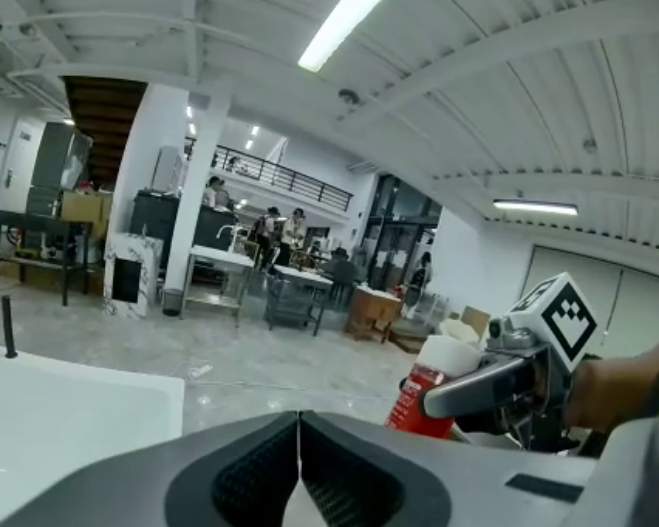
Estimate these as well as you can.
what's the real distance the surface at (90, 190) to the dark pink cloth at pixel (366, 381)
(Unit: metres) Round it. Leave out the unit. not in frame
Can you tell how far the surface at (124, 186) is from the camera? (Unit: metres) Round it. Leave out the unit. 2.1
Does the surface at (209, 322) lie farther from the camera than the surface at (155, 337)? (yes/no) yes
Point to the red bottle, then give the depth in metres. (410, 404), 0.2 metres
